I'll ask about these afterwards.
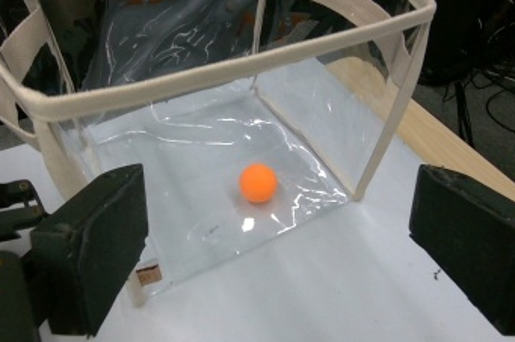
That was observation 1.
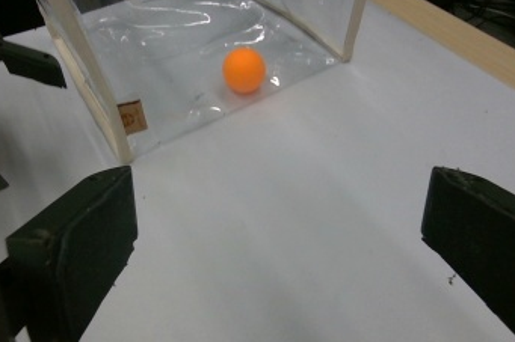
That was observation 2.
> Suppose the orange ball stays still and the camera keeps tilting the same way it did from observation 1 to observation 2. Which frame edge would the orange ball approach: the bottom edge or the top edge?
The top edge.
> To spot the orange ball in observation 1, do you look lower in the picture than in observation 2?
Yes.
